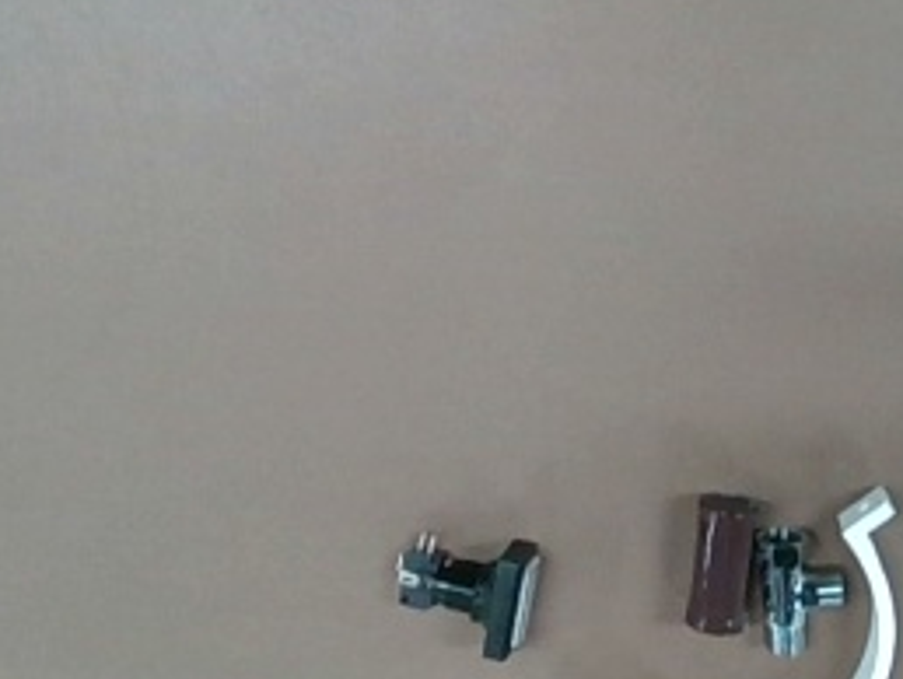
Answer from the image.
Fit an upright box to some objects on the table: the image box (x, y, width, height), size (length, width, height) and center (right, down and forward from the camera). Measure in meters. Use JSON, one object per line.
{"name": "brown cylinder", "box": [686, 494, 74, 140], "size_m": [0.061, 0.028, 0.026], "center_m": [0.126, 0.102, 0.632]}
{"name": "metal connector", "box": [756, 528, 91, 130], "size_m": [0.059, 0.039, 0.018], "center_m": [0.164, 0.116, 0.634]}
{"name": "black metal connector", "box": [396, 532, 146, 130], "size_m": [0.067, 0.049, 0.027], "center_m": [0.008, 0.119, 0.648]}

